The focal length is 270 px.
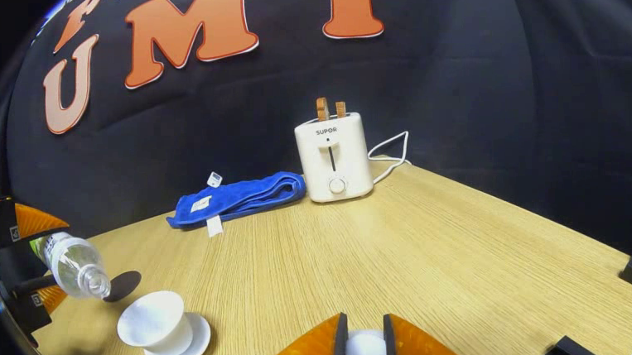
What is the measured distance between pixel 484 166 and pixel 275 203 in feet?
2.109

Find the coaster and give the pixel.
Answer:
(122, 285)

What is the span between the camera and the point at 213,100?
0.678m

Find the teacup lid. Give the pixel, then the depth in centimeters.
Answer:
(366,350), 9.9 centimeters

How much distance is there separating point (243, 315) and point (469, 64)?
0.882 metres

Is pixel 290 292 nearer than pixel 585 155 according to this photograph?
Yes

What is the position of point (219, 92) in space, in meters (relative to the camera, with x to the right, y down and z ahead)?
(-0.273, -0.270, 0.672)

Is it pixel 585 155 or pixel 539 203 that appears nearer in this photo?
pixel 585 155

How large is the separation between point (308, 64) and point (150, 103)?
466mm

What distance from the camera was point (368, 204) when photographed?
1.586 feet

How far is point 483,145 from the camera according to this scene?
2.305 ft

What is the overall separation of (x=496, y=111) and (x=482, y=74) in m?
0.140

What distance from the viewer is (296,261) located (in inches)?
13.20

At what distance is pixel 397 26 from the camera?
662mm

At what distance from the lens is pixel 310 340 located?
4.07 inches

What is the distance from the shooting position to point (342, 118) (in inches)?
19.58

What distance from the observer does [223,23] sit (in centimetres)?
58.3

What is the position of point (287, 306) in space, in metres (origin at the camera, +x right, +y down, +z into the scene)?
(-0.035, 0.148, 0.243)

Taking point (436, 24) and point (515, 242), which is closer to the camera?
point (515, 242)
